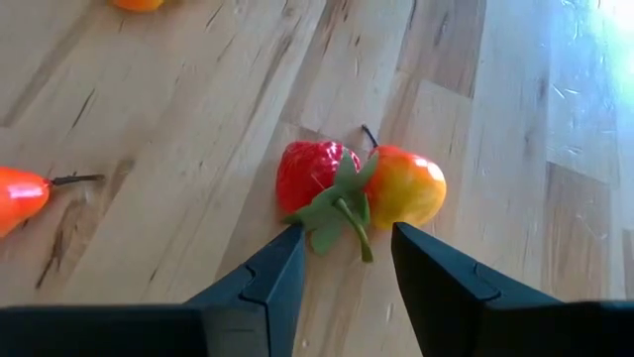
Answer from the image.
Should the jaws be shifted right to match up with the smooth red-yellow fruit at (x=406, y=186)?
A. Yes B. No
A. Yes

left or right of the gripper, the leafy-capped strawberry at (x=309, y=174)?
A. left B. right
A. left

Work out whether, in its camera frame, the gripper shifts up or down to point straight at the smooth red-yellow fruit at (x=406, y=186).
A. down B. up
B. up

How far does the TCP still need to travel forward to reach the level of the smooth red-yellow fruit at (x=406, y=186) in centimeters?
1.0 cm

